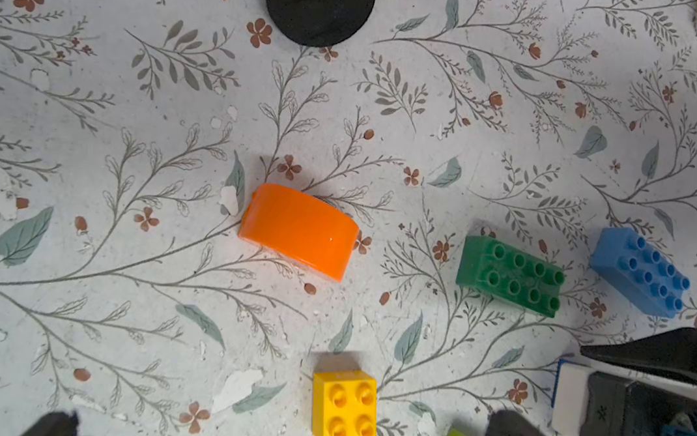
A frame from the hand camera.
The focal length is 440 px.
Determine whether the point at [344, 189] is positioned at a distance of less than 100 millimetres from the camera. no
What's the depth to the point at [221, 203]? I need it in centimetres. 24.5
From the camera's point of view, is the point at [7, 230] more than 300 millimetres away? no
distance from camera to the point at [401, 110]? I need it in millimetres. 292
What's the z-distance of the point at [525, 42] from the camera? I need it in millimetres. 336
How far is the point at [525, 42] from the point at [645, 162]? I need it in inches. 5.3
